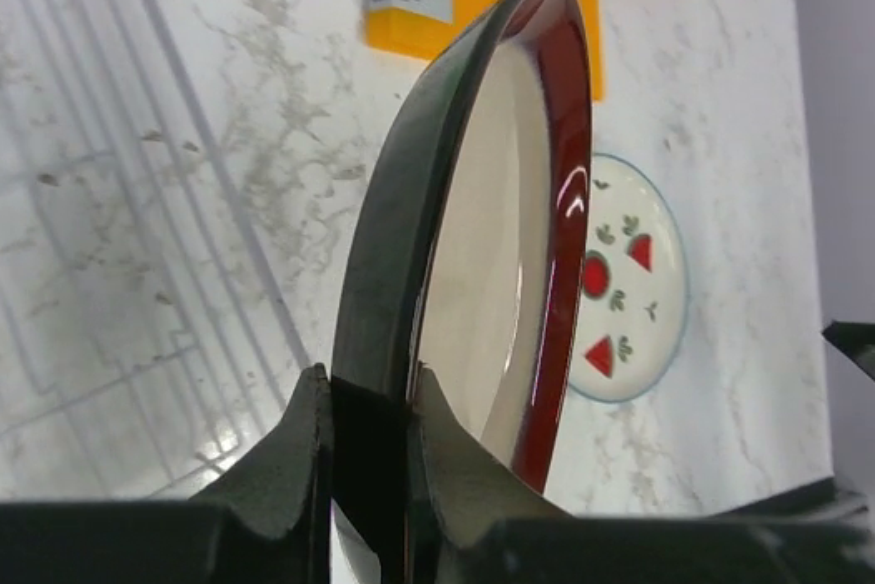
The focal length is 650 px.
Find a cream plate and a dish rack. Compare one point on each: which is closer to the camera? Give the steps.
Cream plate: pixel (632, 305), depth ≈ 57.4 cm
Dish rack: pixel (67, 326), depth ≈ 33.7 cm
Depths: 33.7 < 57.4
Closer: dish rack
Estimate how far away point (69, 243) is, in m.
0.340
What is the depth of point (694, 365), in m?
0.620
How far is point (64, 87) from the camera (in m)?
0.343
